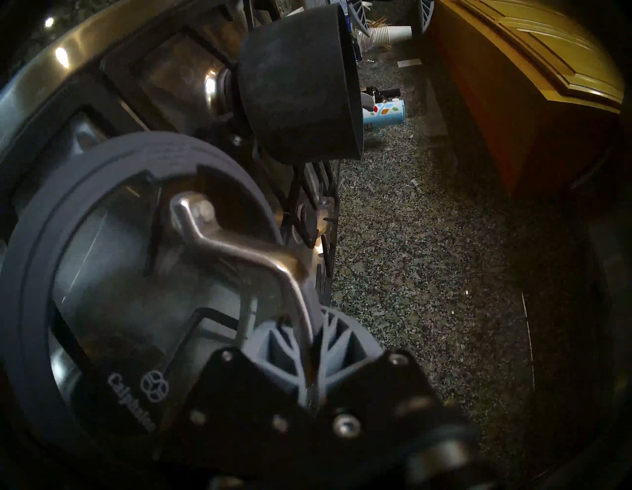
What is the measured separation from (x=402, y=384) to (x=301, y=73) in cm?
20.1

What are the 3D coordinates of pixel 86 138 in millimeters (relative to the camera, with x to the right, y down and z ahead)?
(-105, -49, 90)

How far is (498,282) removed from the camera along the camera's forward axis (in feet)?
1.504

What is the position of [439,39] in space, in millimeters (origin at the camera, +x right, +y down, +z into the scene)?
(595, -948, 929)

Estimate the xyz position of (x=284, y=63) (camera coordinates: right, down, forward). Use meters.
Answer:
(-0.021, -0.137, 0.170)

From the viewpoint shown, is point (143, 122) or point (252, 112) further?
point (252, 112)

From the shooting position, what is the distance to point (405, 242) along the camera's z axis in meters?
0.569

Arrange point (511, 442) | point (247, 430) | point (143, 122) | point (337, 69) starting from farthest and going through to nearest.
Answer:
point (511, 442), point (337, 69), point (143, 122), point (247, 430)

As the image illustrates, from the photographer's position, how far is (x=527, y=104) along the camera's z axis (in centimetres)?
38.7

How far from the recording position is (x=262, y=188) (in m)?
0.252

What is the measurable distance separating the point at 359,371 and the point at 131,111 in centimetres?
15.7

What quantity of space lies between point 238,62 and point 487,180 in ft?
2.188

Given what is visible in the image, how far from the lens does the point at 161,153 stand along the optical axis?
0.075m

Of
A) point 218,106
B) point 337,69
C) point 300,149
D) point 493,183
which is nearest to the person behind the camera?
point 337,69

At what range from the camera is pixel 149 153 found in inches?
2.81

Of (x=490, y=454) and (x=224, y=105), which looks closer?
(x=224, y=105)

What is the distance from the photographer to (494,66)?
19.33 inches

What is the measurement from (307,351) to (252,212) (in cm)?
7.6

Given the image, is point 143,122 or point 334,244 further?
point 334,244

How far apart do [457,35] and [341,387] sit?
1.137 meters

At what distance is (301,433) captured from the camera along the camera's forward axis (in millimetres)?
48

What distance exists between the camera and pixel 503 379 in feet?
1.204

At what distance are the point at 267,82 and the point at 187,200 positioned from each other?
14.9 cm
